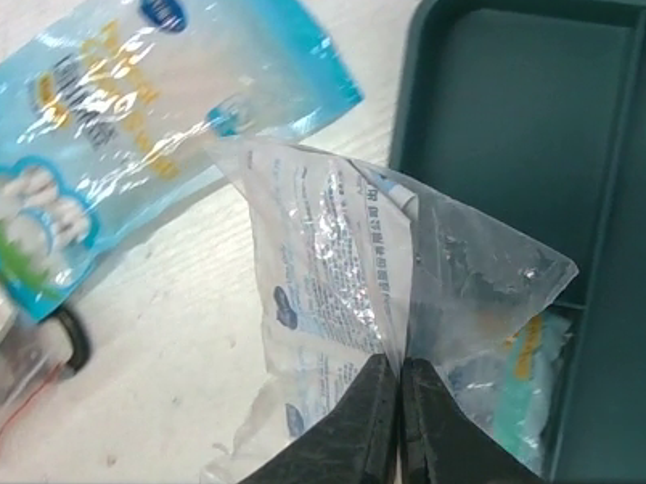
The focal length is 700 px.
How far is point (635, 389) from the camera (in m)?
0.274
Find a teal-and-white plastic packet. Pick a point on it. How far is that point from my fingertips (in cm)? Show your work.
Where the fingertips would meet: pixel (396, 369), depth ≈ 14.9 cm
Teal-and-white plastic packet: pixel (192, 60), depth ≈ 26.8 cm
Forward = object depth - fingertip depth = 26.8 - 14.9 = 11.9 cm
Right of the fingertips ≈ -8.1 cm
Down from the fingertips ≈ -10.4 cm
Straight-line distance = sqrt(forward^2 + right^2 + down^2) = sqrt(11.9^2 + (-8.1)^2 + (-10.4)^2) = 17.8 cm
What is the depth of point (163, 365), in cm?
30.3
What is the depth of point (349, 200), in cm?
15.2
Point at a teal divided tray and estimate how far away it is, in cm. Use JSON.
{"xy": [640, 123], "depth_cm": 26.2}
